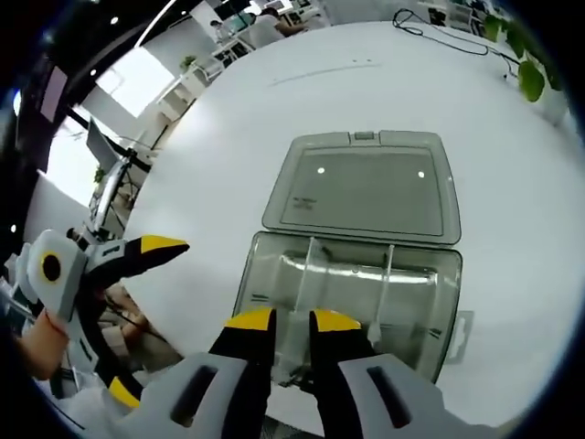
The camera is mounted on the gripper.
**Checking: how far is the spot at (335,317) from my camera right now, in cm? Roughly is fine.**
It's about 10 cm away.

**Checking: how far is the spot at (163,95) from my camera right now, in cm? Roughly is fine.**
It's about 295 cm away.

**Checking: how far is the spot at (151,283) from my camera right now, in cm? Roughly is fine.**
It's about 29 cm away.

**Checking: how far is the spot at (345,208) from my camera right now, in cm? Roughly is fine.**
It's about 15 cm away.

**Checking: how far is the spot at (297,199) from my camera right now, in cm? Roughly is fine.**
It's about 18 cm away.

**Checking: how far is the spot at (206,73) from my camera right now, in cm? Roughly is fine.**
It's about 236 cm away.

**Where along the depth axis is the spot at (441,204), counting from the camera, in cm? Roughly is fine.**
Looks like 12 cm.

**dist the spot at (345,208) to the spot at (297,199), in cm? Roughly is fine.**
I get 5 cm.

